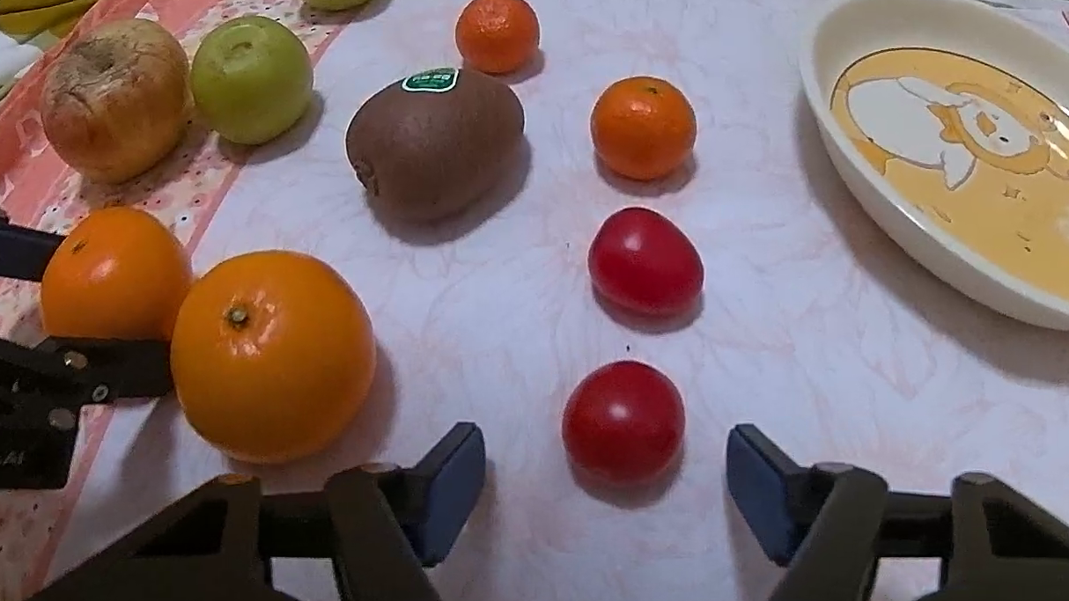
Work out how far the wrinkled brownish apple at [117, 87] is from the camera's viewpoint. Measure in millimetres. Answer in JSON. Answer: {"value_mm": 201}
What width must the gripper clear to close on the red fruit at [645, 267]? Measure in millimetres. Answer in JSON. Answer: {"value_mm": 36}
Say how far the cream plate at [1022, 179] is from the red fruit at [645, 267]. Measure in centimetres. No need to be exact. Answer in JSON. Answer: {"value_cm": 19}
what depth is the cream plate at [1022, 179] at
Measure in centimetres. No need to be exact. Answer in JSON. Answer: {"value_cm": 25}
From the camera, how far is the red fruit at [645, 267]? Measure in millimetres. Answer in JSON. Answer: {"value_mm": 192}
